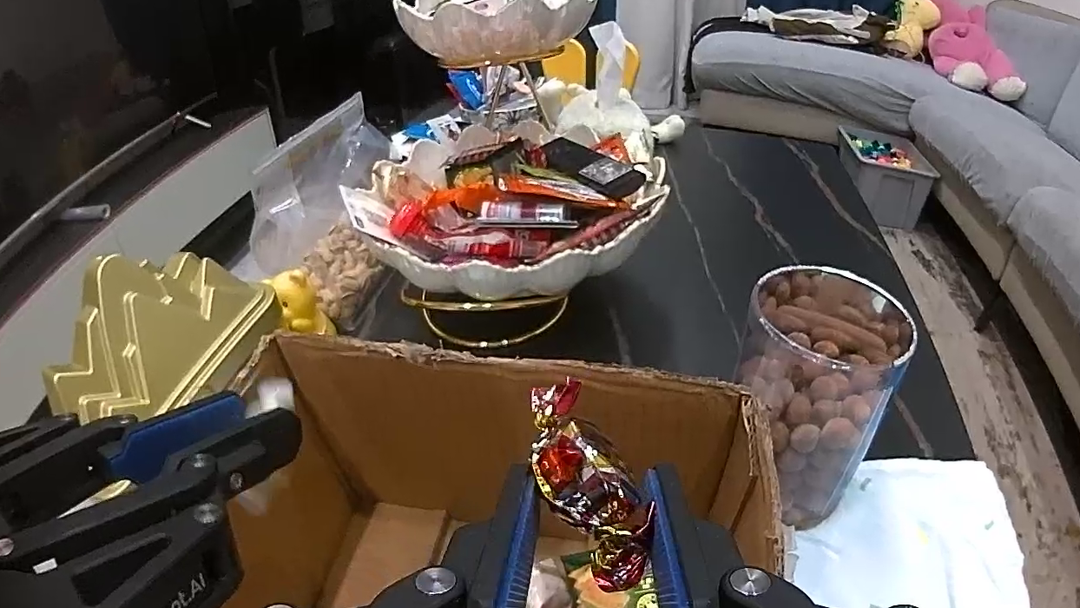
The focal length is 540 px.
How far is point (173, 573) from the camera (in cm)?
6.8
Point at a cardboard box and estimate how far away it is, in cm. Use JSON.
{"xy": [414, 433], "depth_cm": 26.4}
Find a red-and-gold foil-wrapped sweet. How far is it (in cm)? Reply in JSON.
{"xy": [583, 480], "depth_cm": 11.0}
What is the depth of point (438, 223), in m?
0.435
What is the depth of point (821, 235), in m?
0.616
